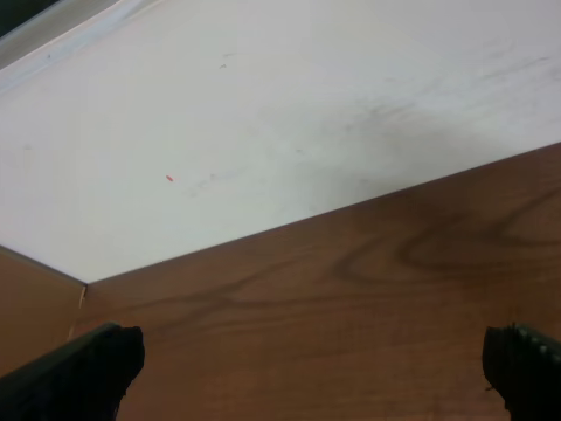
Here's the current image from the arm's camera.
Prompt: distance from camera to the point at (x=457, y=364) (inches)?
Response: 15.0 in

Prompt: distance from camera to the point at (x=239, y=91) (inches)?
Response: 16.0 in

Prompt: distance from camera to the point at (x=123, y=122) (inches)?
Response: 17.5 in

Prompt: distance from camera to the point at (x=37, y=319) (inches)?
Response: 26.6 in

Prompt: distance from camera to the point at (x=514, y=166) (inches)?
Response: 18.2 in

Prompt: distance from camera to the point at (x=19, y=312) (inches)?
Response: 25.8 in

